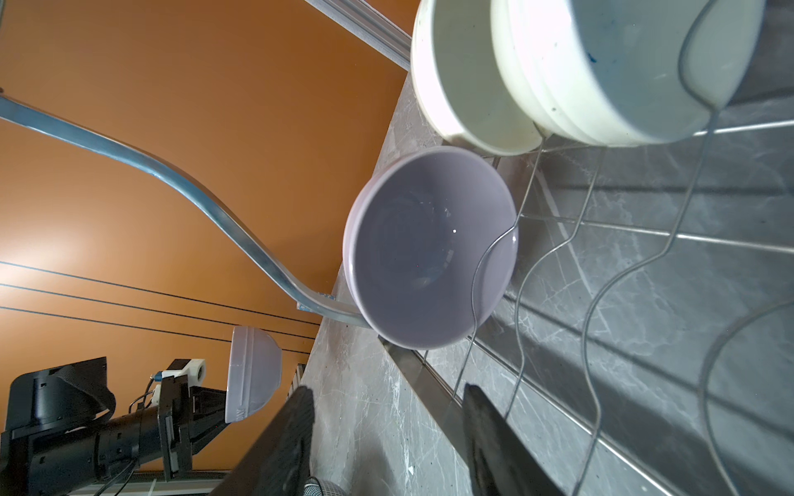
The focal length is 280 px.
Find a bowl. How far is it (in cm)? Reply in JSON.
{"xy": [434, 207], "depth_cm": 19.8}
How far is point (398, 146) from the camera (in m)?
0.514
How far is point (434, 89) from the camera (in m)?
0.153
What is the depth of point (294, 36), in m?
0.544
